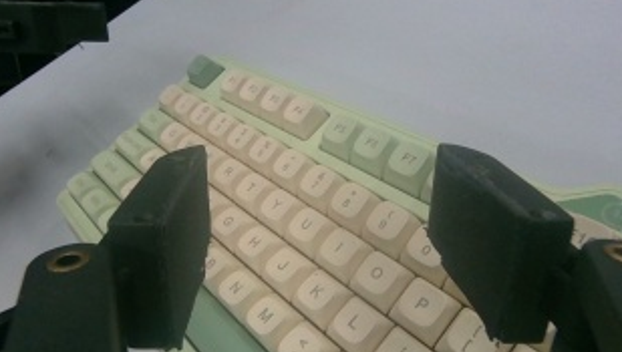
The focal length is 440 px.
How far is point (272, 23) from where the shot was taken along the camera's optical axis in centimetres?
36.1

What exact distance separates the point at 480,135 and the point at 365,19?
0.14m

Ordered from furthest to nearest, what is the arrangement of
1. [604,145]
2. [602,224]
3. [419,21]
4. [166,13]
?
[166,13], [419,21], [604,145], [602,224]

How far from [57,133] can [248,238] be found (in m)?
0.25

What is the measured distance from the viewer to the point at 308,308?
6.32 inches

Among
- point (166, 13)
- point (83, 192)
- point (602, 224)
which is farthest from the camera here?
point (166, 13)

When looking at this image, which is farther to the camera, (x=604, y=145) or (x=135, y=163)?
(x=135, y=163)

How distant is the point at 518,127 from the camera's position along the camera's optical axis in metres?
0.22

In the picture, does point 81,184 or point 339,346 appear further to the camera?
point 81,184

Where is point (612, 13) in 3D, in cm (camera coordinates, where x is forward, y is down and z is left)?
(25.7, -9.3, -17.2)

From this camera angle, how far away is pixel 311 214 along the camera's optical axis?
18.5 centimetres

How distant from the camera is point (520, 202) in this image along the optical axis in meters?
0.08

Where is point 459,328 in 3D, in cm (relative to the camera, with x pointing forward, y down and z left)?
(14.0, 4.9, -4.7)

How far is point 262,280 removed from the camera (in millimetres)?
179

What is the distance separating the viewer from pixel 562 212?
76mm

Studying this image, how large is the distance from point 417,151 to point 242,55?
0.21 m

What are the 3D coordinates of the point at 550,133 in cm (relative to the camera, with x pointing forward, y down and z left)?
(21.7, -2.0, -11.5)

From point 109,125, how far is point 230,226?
193 millimetres

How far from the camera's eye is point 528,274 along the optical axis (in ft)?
0.25

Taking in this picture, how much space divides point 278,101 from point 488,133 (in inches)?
4.26

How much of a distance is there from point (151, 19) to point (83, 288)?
16.89 inches

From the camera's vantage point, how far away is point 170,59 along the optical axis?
1.220ft
